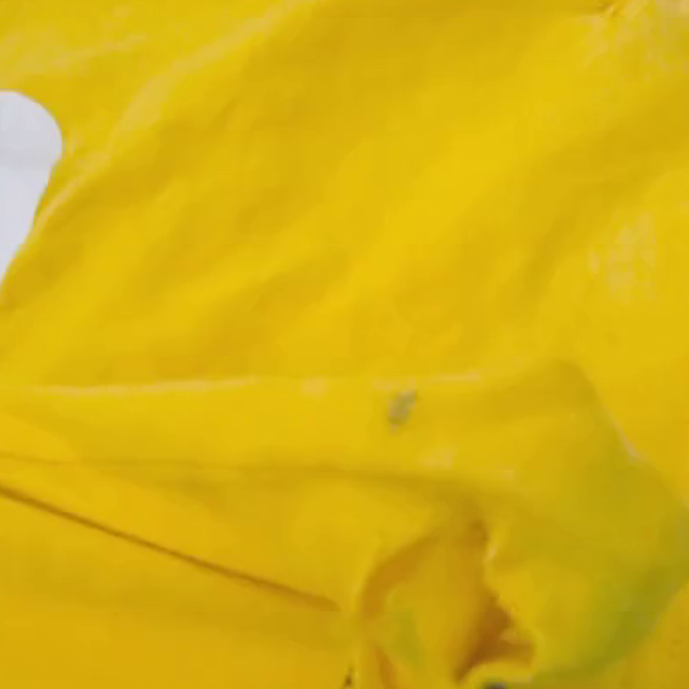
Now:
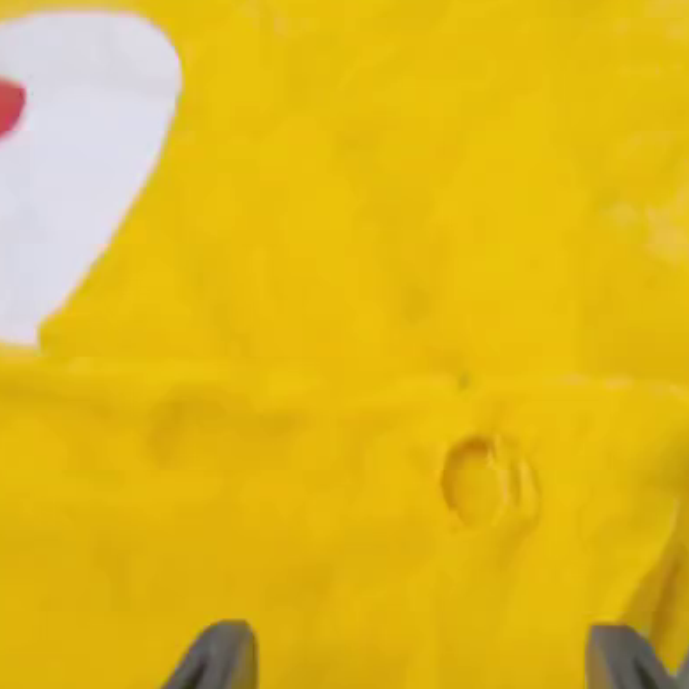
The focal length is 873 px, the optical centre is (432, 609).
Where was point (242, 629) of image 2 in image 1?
moved
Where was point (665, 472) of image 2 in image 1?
moved
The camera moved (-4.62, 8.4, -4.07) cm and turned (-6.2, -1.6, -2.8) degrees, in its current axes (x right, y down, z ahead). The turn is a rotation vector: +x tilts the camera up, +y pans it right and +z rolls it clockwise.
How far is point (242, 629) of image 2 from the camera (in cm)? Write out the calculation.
In image 1: it moved, so can't triangulate
Estimated depth ≈ 10.8 cm
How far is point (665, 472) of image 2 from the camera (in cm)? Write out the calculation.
In image 1: it moved, so can't triangulate
Estimated depth ≈ 13.5 cm
